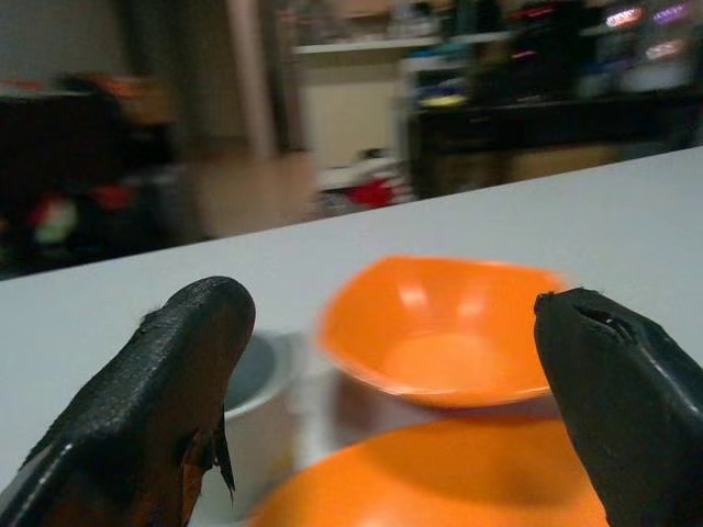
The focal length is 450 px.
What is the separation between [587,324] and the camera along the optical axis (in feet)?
0.26

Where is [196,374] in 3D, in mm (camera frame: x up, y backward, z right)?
(-17, -71, -25)

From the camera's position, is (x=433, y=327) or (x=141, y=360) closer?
(x=141, y=360)

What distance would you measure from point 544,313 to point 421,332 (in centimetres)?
26.4

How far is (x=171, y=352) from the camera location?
0.07m

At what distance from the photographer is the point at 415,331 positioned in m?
0.35

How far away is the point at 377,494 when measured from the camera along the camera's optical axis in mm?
218

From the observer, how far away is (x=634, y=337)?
2.76 inches

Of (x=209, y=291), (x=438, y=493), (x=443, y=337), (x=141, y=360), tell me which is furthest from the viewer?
(x=443, y=337)

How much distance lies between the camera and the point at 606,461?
0.243 feet

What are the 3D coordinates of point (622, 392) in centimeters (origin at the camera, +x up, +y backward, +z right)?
(-2.0, -7.0, 4.2)

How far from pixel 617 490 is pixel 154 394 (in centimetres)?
7.3

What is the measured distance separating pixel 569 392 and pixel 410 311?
0.908 ft

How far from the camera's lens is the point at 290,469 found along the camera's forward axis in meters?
0.25

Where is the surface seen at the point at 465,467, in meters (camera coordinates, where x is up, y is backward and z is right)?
(-0.103, -0.225, 0.056)

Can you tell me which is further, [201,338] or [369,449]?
[369,449]

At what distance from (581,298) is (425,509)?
16.5cm

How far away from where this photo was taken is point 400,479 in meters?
0.22

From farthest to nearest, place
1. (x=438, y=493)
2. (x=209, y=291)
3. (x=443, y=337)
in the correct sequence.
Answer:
(x=443, y=337) → (x=438, y=493) → (x=209, y=291)

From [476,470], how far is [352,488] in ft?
0.20

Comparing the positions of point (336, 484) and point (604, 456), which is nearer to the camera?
point (604, 456)

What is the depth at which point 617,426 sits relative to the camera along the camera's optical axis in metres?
0.07

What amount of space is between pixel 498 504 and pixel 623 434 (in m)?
0.16
